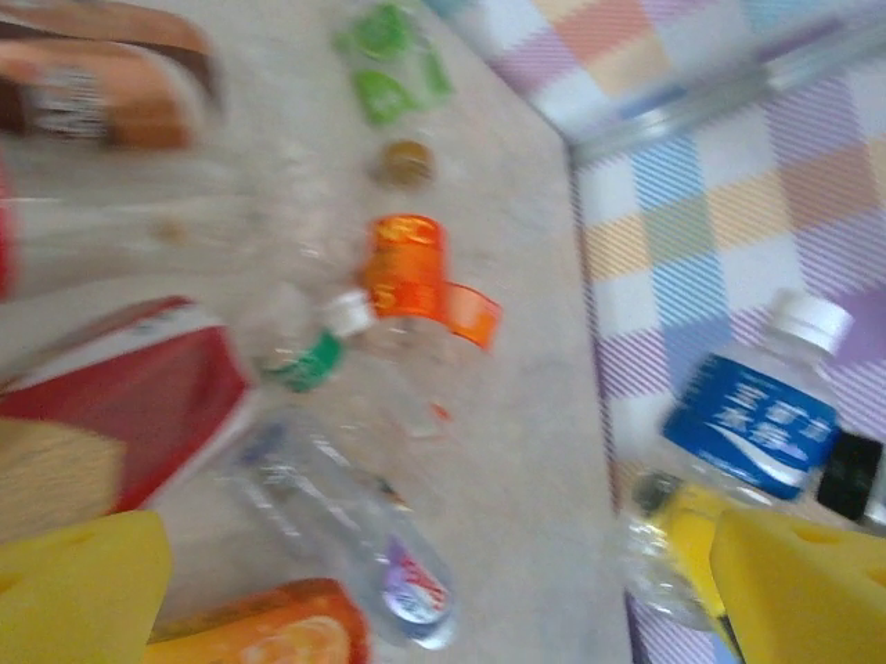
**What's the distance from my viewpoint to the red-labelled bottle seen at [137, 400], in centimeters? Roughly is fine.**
approximately 19 centimeters

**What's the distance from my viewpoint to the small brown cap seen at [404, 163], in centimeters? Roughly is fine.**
approximately 40 centimeters

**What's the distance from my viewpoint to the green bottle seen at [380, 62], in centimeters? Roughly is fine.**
approximately 40 centimeters

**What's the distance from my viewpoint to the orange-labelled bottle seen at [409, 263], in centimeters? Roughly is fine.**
approximately 35 centimeters

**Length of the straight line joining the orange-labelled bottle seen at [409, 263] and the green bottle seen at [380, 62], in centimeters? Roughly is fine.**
approximately 17 centimeters

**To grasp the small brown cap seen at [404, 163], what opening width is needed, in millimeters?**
approximately 38 millimeters

